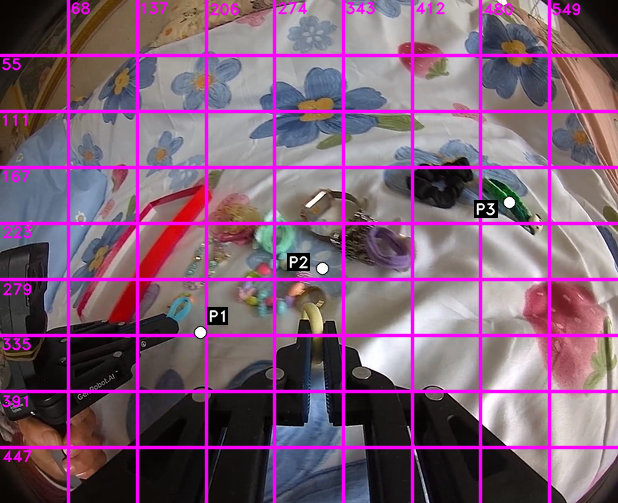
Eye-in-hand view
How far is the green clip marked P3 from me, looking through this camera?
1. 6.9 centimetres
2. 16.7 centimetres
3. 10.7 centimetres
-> 2. 16.7 centimetres
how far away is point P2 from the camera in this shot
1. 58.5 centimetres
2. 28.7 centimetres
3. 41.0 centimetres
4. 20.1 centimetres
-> 4. 20.1 centimetres
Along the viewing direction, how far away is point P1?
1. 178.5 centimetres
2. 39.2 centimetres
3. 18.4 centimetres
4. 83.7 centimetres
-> 3. 18.4 centimetres
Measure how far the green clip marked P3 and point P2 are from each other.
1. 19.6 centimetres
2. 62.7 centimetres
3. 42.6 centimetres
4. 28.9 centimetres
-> 1. 19.6 centimetres
